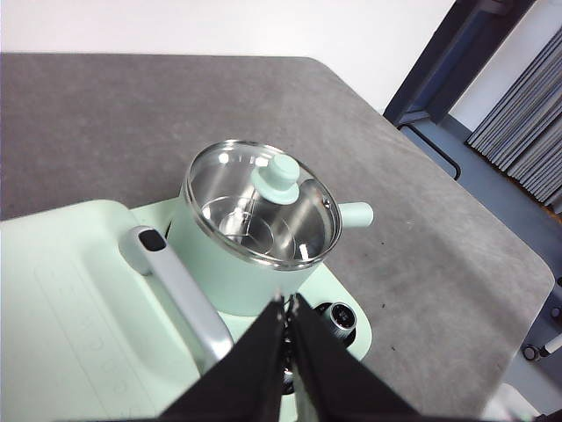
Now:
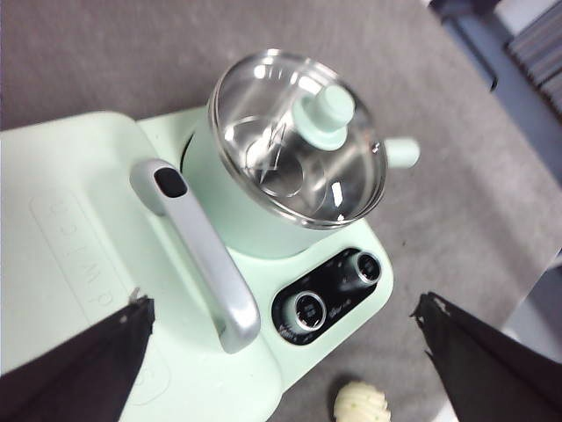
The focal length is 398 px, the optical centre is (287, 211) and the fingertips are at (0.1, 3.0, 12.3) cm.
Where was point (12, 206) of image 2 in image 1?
[19, 274]
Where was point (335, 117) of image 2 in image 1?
[285, 175]
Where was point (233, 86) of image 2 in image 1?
[203, 170]
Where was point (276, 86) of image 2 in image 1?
[238, 169]
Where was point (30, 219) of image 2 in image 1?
[34, 283]
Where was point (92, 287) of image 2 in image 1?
[85, 335]
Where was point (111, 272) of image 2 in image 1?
[101, 322]
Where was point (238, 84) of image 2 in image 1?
[207, 169]
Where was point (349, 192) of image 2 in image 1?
[314, 245]
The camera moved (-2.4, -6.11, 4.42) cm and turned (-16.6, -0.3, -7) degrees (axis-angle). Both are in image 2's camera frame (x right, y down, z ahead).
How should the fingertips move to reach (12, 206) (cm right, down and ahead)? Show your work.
In image 1: (19, 274)
Lens distortion: small
Corrected for the turn = (19, 274) rotated by (16.6, 0.3, 7) degrees = (21, 125)
Disparity in y = 125 - 206 = -81 px
Pixels from centre = 125 - 211 = -86 px
Depth = (focal length × move down - pixels from centre × move ahead) / disparity = (398 × (-6.11) - (-86) × 4.42) / (-81) = (-2431.78 - (-380.12)) / (-81) = -2051.66 / (-81) = 25.3 cm
Right of the camera = (x - centre x) × depth / focal length = (12 - 287) × 25.3 / 398 = -17.5 cm
Down from the camera = (y - centre y) × depth / focal length = (206 - 211) × 25.3 / 398 = -0.3 cm
From the fingertips = (right, down, depth) - fingertips = (-17.5, -0.3, 25.3) - (0.1, 3.0, 12.3) = (-17.6, -3.3, 13.0) cm
Between the fingers? no
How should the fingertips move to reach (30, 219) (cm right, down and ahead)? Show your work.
In image 1: (34, 283)
Lens distortion: small
Corrected for the turn = (34, 283) rotated by (16.6, 0.3, 7) degrees = (37, 136)
Disparity in y = 136 - 219 = -83 px
Pixels from centre = 136 - 211 = -75 px
Depth = (focal length × move down - pixels from centre × move ahead) / disparity = (398 × (-6.11) - (-75) × 4.42) / (-83) = (-2431.78 - (-331.5)) / (-83) = -2100.28 / (-83) = 25.3 cm
Right of the camera = (x - centre x) × depth / focal length = (30 - 287) × 25.3 / 398 = -16.3 cm
Down from the camera = (y - centre y) × depth / focal length = (219 - 211) × 25.3 / 398 = 0.5 cm
From the fingertips = (right, down, depth) - fingertips = (-16.3, 0.5, 25.3) - (0.1, 3.0, 12.3) = (-16.4, -2.5, 13.0) cm
Between the fingers? no
